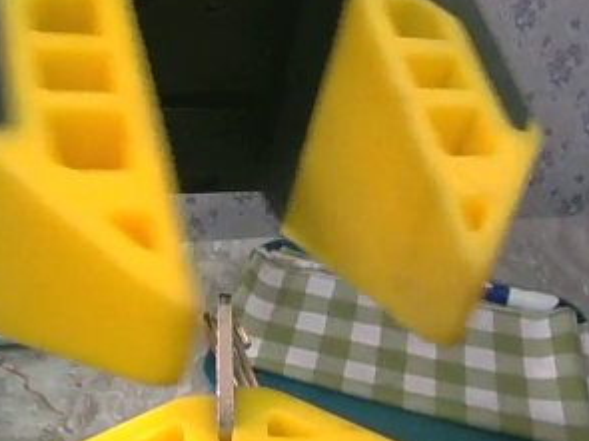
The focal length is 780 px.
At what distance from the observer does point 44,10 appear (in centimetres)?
11.2

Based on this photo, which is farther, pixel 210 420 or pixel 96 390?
pixel 96 390

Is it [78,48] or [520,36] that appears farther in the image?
[520,36]

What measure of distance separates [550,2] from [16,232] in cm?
81.7

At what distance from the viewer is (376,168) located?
136mm

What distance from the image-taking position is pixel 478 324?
2.384 ft

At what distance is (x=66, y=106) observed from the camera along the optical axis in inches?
3.93

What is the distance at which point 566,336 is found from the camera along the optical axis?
709 millimetres

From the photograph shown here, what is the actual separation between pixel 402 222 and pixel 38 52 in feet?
0.205

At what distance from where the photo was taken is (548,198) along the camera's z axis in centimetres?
96.9

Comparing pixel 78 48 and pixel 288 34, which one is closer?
pixel 78 48

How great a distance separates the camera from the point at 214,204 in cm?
85.6

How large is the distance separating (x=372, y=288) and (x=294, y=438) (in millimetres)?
61

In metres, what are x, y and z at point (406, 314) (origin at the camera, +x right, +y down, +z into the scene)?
(0.017, 0.015, 0.129)

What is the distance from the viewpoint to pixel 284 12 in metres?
0.160

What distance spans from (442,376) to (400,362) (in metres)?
0.035

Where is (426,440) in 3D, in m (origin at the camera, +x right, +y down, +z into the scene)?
(0.096, 0.161, 0.611)

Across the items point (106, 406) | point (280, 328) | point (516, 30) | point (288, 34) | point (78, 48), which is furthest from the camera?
point (516, 30)

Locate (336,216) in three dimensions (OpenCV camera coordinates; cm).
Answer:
(0.8, -0.1, 15.1)

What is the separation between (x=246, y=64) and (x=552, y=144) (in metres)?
0.822

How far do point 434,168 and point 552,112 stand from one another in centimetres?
83.3

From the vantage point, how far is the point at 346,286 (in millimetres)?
755

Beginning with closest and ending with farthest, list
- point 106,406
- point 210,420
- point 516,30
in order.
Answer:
point 210,420 → point 106,406 → point 516,30
